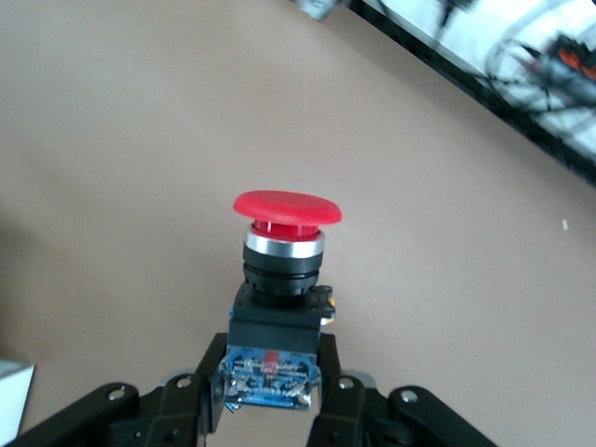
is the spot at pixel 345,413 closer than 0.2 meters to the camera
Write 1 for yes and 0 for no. 1
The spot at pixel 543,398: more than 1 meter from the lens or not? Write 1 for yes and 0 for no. 0
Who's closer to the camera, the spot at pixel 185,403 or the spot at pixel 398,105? spot at pixel 185,403
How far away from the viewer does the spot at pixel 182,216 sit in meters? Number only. 0.447
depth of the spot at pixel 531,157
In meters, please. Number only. 0.433
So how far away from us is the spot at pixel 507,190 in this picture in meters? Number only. 0.431
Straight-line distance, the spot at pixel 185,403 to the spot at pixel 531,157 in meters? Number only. 0.472
